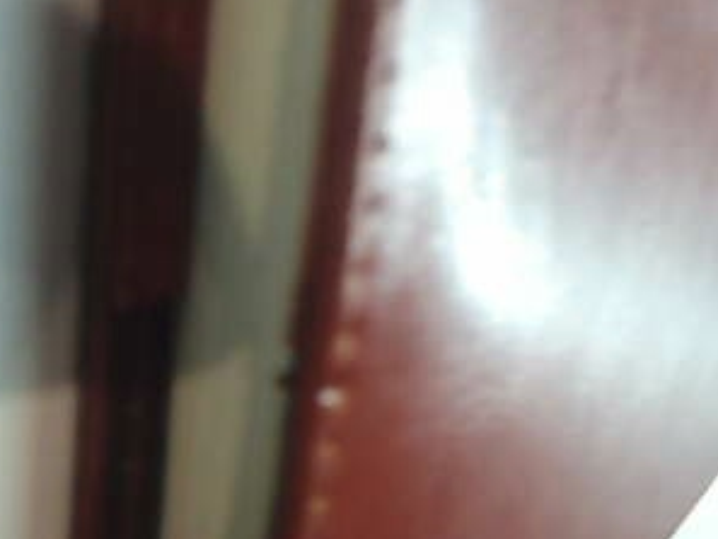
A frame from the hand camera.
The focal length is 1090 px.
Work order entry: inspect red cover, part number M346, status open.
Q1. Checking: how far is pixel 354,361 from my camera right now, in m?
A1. 0.071 m

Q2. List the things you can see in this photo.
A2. A shiny reddish surface, a dark upright strip, a pale background

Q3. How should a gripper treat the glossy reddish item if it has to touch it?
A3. Touch it gently with soft, clean pads so the shiny surface doesn't get scratched.

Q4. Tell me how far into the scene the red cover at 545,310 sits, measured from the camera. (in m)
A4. 0.102 m

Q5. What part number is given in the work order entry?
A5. The part number given is M346.

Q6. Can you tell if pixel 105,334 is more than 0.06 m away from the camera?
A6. yes

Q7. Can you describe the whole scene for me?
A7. This is a blurry close-up with a glossy, reddish-brown surface on the right that has a row of small dots or stitches along its edge. To the left is a dark, reddish upright strip against a pale background with shadows. A bright glare washes out part of the glossy surface.

